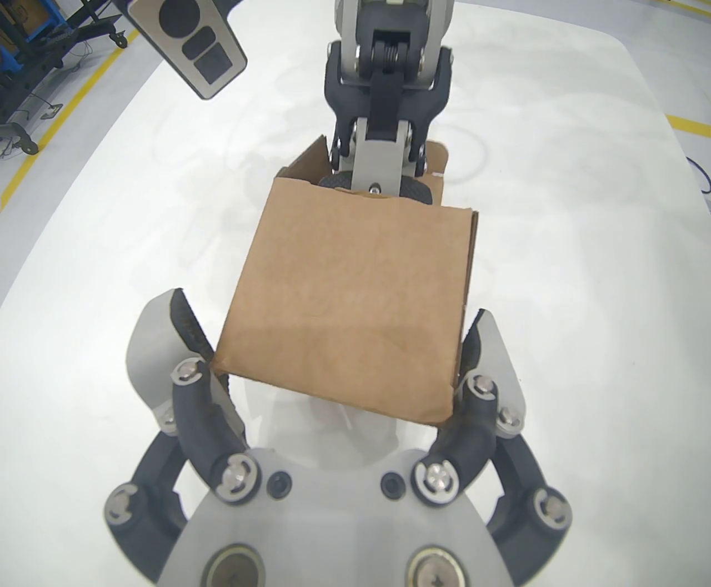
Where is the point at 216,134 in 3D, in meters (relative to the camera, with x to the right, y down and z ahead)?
(-0.118, -0.157, 0.249)

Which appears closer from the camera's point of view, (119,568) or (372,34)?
(372,34)

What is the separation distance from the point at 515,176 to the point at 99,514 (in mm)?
380

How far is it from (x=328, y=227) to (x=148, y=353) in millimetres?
74

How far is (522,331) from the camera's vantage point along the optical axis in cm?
17.1

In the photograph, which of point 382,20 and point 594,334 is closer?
point 382,20

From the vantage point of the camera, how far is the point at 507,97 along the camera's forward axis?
25.6cm

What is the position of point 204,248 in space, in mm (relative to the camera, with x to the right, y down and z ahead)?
(-105, -39, 203)

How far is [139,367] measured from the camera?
0.254 ft

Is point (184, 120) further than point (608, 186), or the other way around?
point (184, 120)

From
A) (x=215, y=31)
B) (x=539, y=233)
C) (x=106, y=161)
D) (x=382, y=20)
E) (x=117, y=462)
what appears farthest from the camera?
(x=106, y=161)

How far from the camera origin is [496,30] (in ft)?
1.00

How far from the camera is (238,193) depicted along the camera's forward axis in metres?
0.22

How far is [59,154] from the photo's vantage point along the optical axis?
1.21 meters

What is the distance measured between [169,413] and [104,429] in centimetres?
13.6

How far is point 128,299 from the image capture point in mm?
190

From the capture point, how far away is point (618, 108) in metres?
0.25

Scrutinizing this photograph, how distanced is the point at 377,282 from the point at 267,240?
1.81 inches

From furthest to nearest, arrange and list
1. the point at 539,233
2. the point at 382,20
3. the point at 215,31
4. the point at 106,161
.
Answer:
the point at 106,161 > the point at 539,233 > the point at 215,31 > the point at 382,20

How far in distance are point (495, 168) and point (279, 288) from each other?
0.749 ft

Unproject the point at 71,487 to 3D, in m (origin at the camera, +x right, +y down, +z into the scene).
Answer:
(-0.164, 0.116, 0.145)

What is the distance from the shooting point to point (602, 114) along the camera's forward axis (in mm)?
247

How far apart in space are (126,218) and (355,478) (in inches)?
10.45
